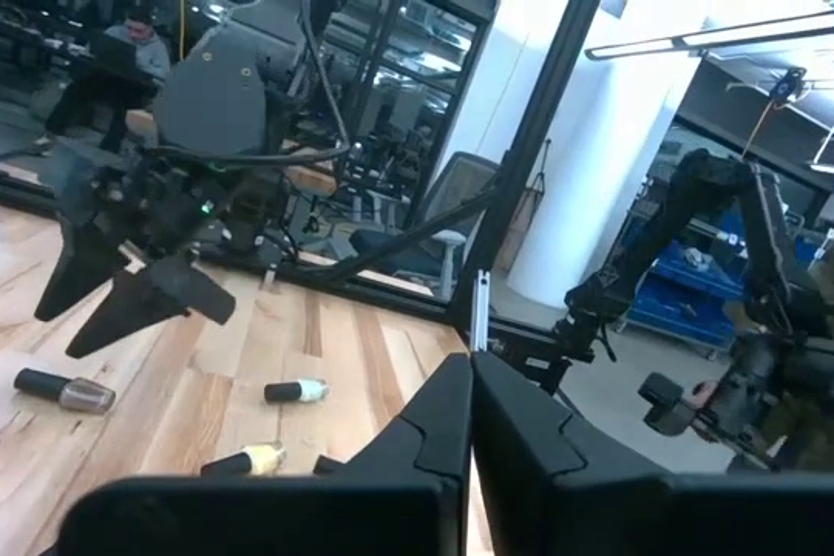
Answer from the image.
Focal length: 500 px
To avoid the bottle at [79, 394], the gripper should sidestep right.
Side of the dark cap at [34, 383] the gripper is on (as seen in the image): right
